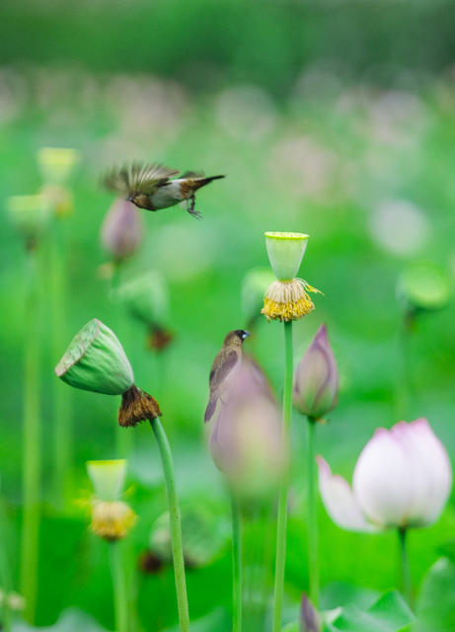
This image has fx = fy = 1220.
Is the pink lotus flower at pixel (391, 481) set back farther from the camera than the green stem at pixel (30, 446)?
no
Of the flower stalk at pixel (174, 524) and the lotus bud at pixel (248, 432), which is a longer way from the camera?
The flower stalk is further.
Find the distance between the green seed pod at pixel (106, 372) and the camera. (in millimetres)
The camera is 1222 millimetres from the green seed pod at pixel (106, 372).
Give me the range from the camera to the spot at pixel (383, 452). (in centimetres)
It's roughly 135.3 centimetres from the lens.
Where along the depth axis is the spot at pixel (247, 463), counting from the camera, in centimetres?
It's about 106.3 centimetres away.
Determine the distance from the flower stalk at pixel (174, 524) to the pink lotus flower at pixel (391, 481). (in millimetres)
About 262 millimetres.
